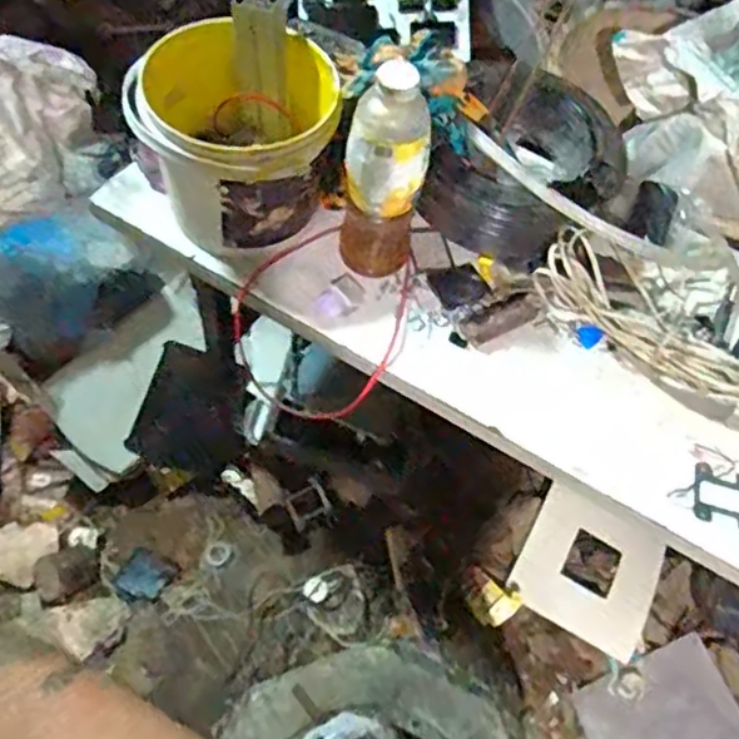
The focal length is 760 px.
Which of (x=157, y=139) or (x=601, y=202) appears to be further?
(x=601, y=202)

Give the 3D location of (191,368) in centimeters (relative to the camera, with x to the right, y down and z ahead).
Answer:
(-31.4, -0.5, 137.3)

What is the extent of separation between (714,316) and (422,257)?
35.5 centimetres

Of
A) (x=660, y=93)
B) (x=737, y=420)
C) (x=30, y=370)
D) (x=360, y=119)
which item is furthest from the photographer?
(x=30, y=370)

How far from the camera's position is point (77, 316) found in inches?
51.97

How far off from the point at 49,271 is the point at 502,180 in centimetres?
77.8

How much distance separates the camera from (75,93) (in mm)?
1495

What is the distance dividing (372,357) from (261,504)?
643 mm

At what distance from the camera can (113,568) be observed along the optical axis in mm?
1384

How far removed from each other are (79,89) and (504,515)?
1.177m

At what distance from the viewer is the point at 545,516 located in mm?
1425

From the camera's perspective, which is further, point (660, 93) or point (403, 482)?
point (403, 482)

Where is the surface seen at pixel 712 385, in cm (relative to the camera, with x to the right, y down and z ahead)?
(36.3, 1.5, 79.2)

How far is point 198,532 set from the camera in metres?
1.398

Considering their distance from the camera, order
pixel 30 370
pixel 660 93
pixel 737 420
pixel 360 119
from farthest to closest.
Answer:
pixel 30 370, pixel 660 93, pixel 737 420, pixel 360 119

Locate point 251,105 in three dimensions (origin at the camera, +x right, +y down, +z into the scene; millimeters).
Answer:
(-134, -302, 847)

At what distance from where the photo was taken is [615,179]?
0.842 m

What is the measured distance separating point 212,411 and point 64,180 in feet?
1.861

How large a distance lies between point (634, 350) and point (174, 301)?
0.839 meters

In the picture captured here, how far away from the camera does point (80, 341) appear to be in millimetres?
1347

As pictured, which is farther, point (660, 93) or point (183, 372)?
point (183, 372)

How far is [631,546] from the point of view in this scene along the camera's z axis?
140.5cm

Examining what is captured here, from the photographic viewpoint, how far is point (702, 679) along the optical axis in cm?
131.0
